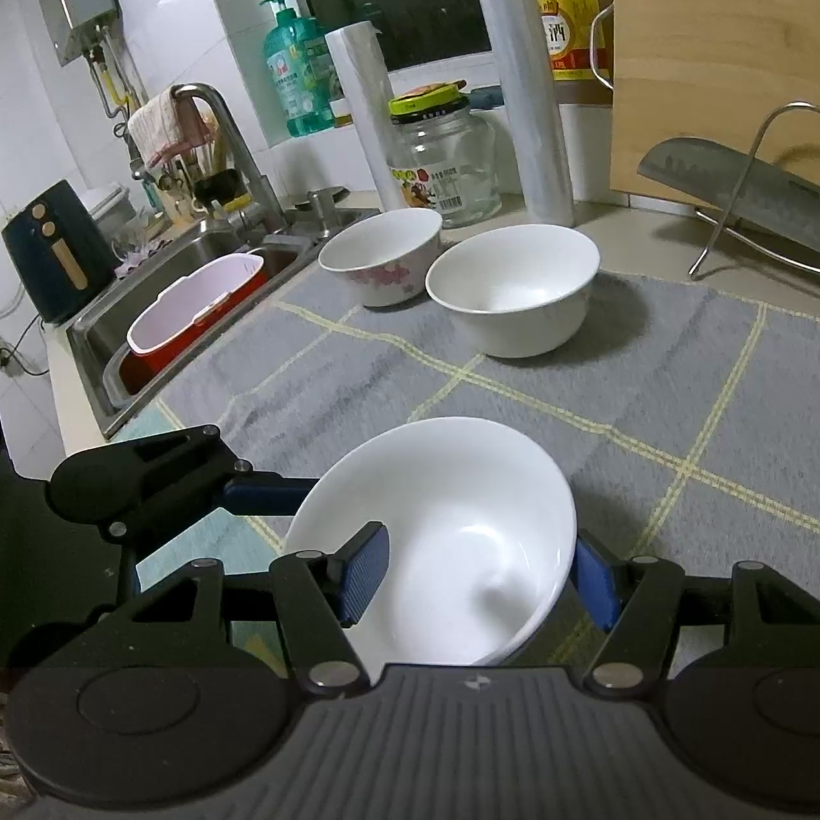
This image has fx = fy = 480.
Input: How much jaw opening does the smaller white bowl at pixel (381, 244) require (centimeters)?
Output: That'd be about 8.5 centimeters.
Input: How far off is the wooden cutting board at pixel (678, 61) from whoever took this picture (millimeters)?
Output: 251 millimeters from the camera.
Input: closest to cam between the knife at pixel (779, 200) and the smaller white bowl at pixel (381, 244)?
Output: Should be the knife.
